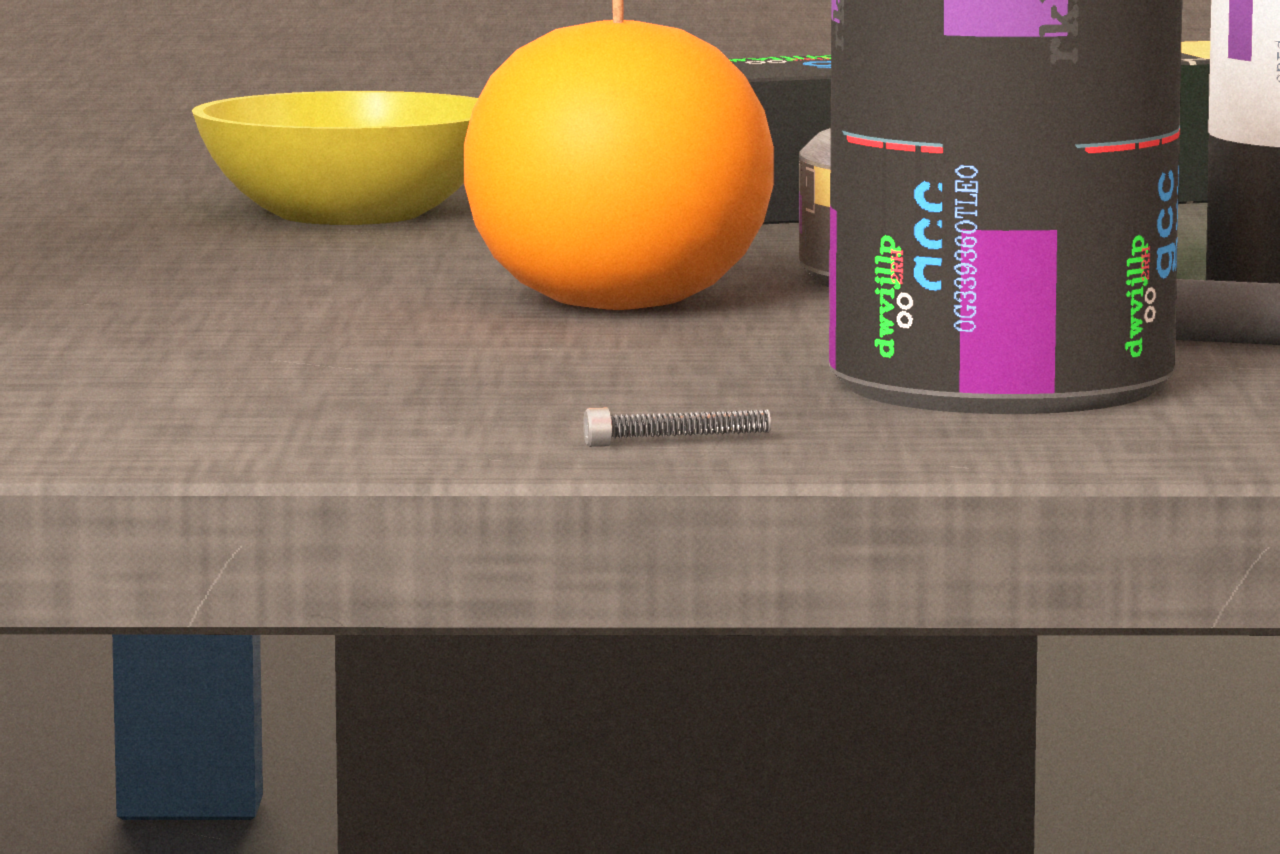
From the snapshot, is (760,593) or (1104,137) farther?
(1104,137)

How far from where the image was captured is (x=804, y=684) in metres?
2.85

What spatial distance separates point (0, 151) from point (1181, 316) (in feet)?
1.52

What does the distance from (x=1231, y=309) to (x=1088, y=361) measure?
91 mm

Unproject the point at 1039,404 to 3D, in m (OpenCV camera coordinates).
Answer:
(0.083, -0.005, 0.963)

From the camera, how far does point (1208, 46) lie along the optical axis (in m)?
1.30

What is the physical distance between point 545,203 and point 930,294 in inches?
5.29

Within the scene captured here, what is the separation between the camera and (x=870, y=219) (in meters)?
0.97

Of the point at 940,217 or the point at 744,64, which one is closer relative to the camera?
the point at 940,217

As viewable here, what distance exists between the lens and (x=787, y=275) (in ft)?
3.77

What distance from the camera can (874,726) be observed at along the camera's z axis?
9.379ft

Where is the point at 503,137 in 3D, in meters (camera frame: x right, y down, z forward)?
(-0.032, -0.067, 1.071)

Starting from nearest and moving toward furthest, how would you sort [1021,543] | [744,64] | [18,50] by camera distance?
[1021,543] → [744,64] → [18,50]

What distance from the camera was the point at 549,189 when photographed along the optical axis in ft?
3.49

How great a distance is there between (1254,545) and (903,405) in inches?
4.15

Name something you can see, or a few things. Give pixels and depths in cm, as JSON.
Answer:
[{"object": "bowl", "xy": [340, 157], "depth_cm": 121.0}]

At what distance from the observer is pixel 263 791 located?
3683mm

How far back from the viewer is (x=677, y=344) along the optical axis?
1.05 meters
